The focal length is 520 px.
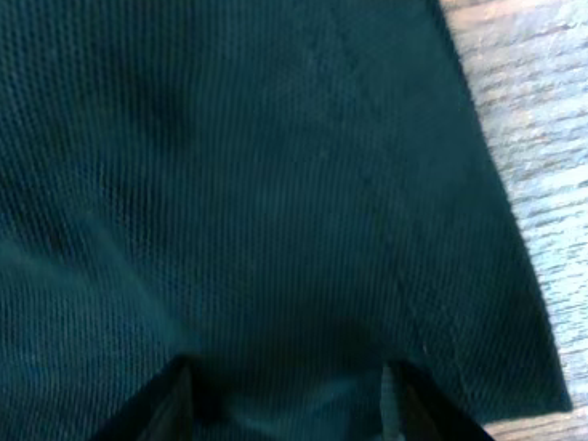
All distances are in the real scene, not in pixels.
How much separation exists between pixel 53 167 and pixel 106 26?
25mm

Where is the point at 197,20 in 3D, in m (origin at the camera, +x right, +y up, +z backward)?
(-0.015, 0.032, -0.081)

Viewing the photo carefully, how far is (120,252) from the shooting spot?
0.303 ft

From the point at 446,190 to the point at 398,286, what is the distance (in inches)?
0.76

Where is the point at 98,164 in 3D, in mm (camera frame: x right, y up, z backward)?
(-33, 10, -87)

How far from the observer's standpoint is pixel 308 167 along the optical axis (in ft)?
0.290

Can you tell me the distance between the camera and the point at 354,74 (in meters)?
0.083

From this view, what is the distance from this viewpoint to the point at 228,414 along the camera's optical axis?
10.4cm

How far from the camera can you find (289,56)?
0.271ft

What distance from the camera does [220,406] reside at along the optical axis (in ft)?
0.338

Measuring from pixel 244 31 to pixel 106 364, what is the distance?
0.067 m

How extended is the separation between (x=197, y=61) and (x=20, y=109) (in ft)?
0.099

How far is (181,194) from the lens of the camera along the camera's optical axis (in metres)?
0.089

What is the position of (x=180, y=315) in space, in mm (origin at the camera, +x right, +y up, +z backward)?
(-21, -17, -96)

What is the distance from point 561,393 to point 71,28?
11.2 cm

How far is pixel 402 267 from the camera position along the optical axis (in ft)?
0.307

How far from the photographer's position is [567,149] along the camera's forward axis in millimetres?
88
